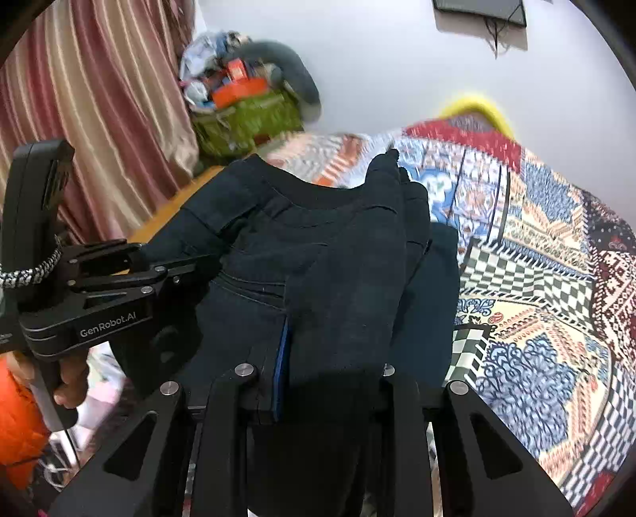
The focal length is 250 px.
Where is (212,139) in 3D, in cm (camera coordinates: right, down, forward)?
(-59.7, -75.5, 127.0)

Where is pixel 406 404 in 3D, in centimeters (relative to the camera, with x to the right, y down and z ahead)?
(2.8, 4.2, 6.1)

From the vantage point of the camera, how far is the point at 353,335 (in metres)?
0.090

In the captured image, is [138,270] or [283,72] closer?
[138,270]

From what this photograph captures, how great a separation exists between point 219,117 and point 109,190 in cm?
73.8

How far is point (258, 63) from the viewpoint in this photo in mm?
963

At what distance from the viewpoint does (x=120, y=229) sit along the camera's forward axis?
1.093 m

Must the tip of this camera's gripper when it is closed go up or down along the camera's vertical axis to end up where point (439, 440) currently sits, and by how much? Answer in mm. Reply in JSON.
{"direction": "down", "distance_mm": 20}

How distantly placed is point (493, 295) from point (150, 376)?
31.5 centimetres

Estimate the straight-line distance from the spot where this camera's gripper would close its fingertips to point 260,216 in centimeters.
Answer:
10.6

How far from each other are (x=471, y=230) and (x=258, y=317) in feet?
1.002

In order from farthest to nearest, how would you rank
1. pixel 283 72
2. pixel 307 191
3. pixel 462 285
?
pixel 283 72
pixel 462 285
pixel 307 191

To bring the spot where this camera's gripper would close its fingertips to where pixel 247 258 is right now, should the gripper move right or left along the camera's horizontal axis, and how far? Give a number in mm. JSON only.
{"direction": "left", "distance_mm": 45}

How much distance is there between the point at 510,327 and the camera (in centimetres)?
16.1

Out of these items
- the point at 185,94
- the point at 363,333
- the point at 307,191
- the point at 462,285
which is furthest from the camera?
the point at 185,94

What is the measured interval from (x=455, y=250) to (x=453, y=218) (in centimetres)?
8.0

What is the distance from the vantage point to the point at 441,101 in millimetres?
835

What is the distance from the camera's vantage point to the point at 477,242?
0.281 metres

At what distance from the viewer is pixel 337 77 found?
3.376 ft

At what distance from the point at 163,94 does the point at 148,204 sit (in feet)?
2.342

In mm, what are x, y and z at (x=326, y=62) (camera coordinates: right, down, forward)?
(83, -1073, 979)

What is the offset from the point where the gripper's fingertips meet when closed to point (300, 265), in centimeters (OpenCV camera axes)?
(-0.8, -3.6, 2.6)

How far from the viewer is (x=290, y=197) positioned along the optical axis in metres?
0.202

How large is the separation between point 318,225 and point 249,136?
1174mm

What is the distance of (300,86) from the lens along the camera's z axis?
108.3 cm

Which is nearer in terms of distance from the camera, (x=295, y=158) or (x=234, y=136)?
(x=295, y=158)

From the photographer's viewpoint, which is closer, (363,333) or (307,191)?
(363,333)
